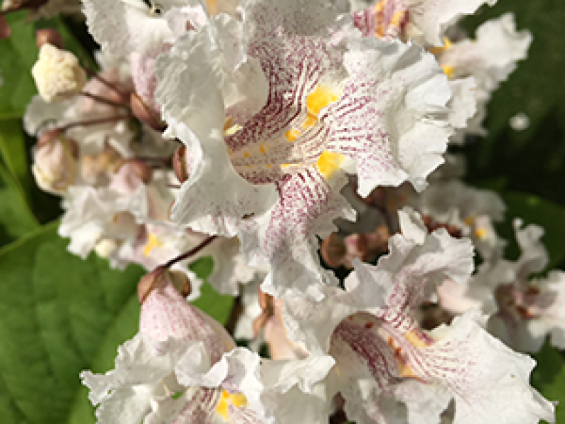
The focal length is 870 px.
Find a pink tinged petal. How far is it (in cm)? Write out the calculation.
Position in the image: (391, 114)
Edges: (388, 42), (393, 185)
Apparent span = √((393 - 388)² + (185 - 42)²) = 143 px
Real span ≈ 2.2 cm
Distance = focal length × real span / apparent span = 870 × 2.2 / 143 = 13.4 cm
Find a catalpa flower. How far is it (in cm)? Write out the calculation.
Position in the image: (199, 372)
Edges: (83, 372), (323, 395)
Apparent span = √((323 - 83)² + (395 - 372)²) = 241 px
Real span ≈ 4.1 cm
Distance = focal length × real span / apparent span = 870 × 4.1 / 241 = 14.8 cm
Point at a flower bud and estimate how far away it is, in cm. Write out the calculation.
Position in the image: (55, 162)
Edges: (54, 193), (56, 130)
Apparent span = √((56 - 54)² + (193 - 130)²) = 63 px
Real span ≈ 1.3 cm
Distance = focal length × real span / apparent span = 870 × 1.3 / 63 = 18.0 cm
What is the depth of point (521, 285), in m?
0.21
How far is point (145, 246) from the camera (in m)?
0.19
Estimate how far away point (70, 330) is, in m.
0.19
